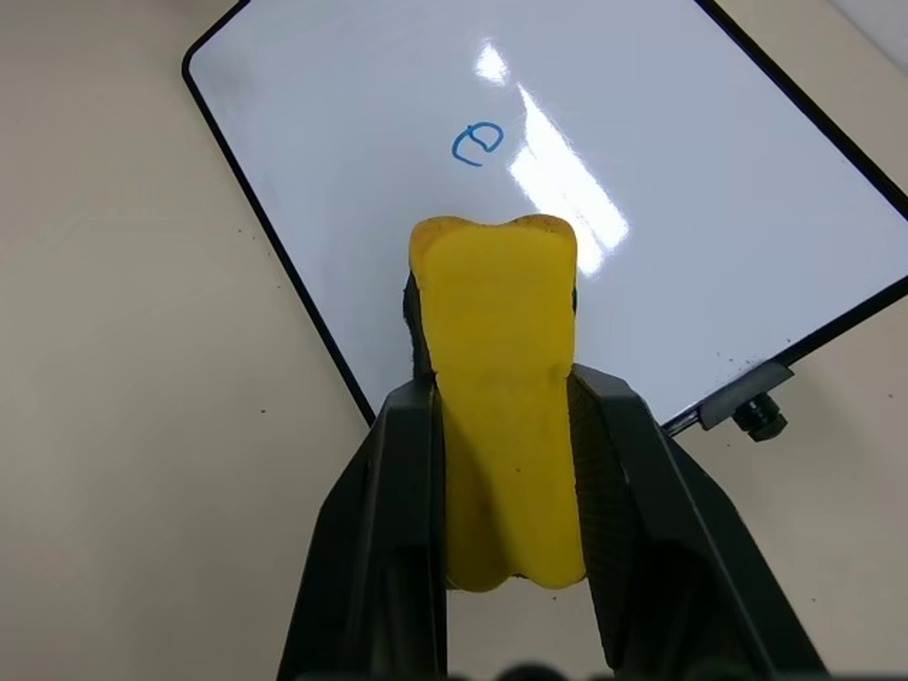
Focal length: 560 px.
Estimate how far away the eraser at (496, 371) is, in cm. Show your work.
Real span ≈ 6.1 cm
Opposite edges: (492, 224), (502, 582)
Span in pixels = √((502 − 492)² + (582 − 224)²) = 358 px
Distance = focal length × real span ÷ span in pixels = 560 × 6.1 ÷ 358 = 9.5 cm
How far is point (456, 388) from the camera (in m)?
0.10
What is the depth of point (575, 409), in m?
0.09
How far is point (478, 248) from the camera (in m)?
0.10
